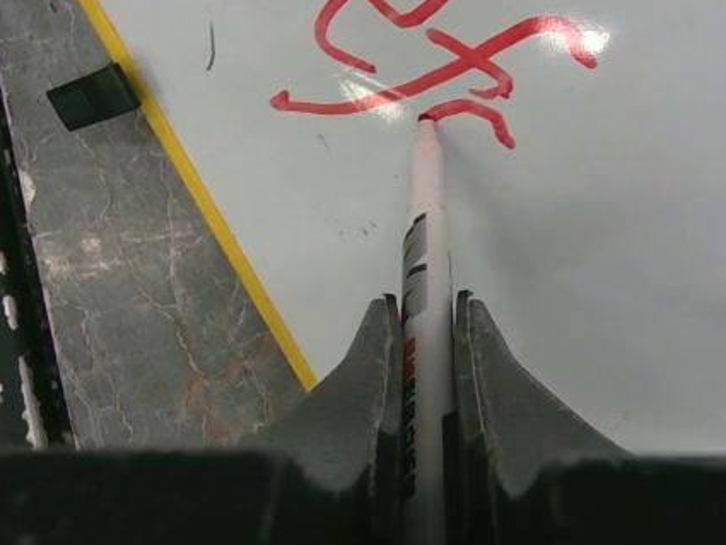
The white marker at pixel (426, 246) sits 148 millimeters from the camera.
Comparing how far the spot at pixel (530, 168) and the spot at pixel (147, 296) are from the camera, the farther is the spot at pixel (147, 296).
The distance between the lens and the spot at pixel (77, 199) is 244 millimeters.
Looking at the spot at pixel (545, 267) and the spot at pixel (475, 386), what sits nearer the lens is the spot at pixel (475, 386).
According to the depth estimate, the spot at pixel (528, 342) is 198 millimeters from the camera.
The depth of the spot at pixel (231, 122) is 203 millimeters.
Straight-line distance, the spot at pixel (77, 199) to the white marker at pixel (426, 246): 142 millimeters.
